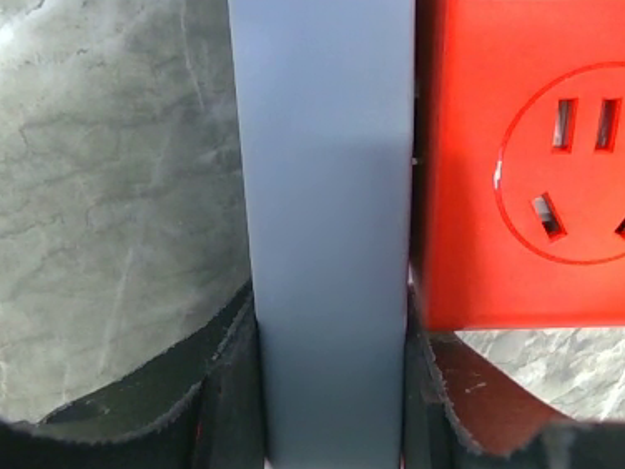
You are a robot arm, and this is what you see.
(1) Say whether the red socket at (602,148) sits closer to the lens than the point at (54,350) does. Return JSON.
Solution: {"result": true}
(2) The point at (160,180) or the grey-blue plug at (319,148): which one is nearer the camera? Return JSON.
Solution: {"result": "grey-blue plug at (319,148)"}
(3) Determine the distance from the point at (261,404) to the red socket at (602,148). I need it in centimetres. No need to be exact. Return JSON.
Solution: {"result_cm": 6}
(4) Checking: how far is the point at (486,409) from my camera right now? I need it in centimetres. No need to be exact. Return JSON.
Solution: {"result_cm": 8}
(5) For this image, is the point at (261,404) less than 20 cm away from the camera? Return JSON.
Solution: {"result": true}
